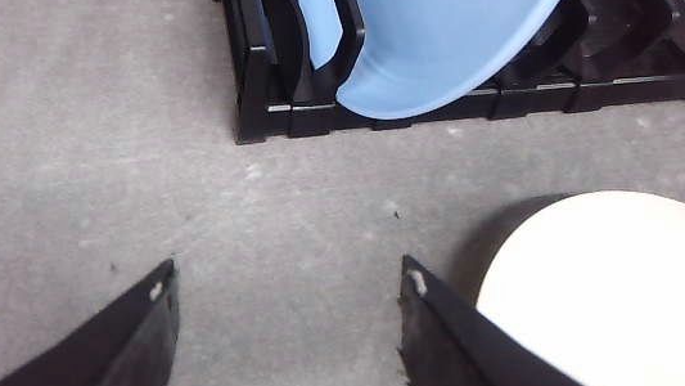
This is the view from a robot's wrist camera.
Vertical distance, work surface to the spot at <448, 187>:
0 millimeters
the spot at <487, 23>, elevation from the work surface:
104 millimeters
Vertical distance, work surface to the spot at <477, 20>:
98 millimeters
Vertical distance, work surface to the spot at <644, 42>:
56 millimeters
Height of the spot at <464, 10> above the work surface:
92 millimeters
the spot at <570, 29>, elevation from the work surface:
65 millimeters
